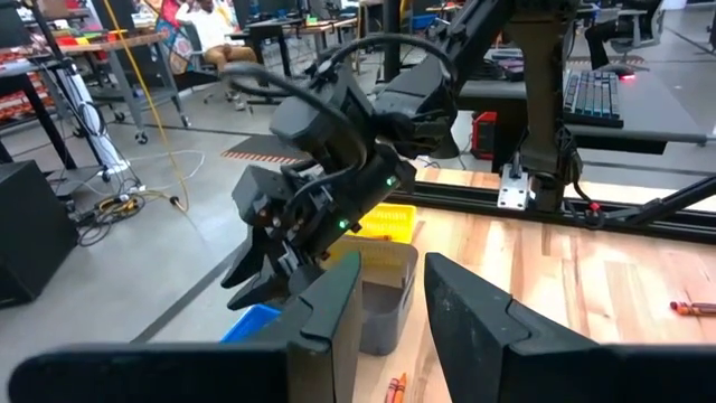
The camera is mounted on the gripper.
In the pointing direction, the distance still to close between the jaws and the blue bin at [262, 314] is 29.1 centimeters.
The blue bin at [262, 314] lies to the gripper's left.
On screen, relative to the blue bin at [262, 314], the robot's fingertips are higher.
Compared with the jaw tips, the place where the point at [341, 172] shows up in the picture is higher.
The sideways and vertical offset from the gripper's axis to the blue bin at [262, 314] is 13.8 centimeters left and 23.4 centimeters down.
